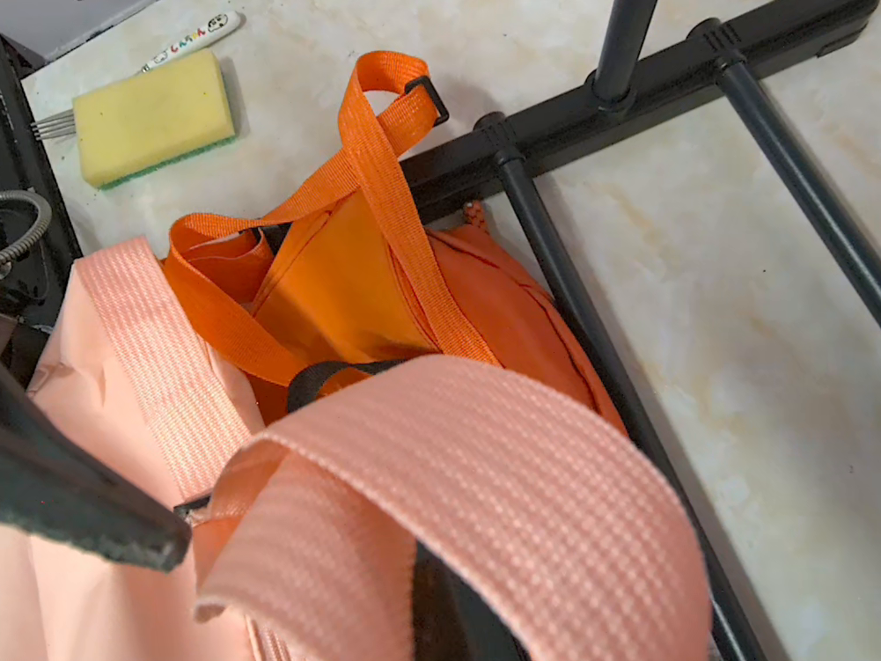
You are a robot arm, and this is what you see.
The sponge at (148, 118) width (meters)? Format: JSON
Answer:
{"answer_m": 0.076}
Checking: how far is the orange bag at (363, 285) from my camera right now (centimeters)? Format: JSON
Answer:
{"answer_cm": 34.3}
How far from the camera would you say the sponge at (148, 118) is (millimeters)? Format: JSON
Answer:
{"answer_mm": 449}
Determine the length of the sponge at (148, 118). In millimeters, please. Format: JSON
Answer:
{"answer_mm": 121}
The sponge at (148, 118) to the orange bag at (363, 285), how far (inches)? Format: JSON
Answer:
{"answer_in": 9.1}
